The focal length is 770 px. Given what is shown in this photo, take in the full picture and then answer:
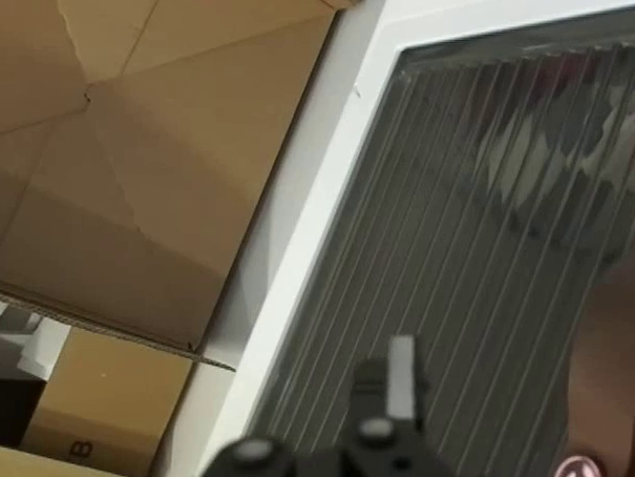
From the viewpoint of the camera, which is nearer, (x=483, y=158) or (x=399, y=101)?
(x=483, y=158)

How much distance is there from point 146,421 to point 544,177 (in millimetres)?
951

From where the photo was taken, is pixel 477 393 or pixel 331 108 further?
pixel 331 108

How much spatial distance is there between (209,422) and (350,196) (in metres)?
0.761

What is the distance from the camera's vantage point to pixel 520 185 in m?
0.233

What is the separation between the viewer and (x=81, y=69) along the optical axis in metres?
1.051

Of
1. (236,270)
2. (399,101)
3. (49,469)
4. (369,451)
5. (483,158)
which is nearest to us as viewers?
(369,451)

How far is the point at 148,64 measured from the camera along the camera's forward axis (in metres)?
1.085

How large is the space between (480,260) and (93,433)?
929 millimetres

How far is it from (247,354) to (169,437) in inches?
31.12

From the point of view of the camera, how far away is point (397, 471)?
11.0 cm

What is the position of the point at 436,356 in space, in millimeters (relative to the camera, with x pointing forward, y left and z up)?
(239, -37, -37)

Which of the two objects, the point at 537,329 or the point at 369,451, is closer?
the point at 369,451

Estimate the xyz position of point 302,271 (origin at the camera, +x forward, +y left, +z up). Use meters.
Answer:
(0.342, 0.006, -0.015)

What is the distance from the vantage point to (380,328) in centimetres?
27.1

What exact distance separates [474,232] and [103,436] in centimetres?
92.6

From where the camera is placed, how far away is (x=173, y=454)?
106.9 cm

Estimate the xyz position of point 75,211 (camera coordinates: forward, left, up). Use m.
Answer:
(1.054, 0.310, 0.032)

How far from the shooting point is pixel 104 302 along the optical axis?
1.069 meters

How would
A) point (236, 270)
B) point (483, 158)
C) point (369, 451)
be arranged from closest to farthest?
1. point (369, 451)
2. point (483, 158)
3. point (236, 270)

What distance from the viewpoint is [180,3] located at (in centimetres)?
109.8

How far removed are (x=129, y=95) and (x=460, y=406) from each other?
0.933 meters

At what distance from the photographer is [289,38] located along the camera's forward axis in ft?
3.823
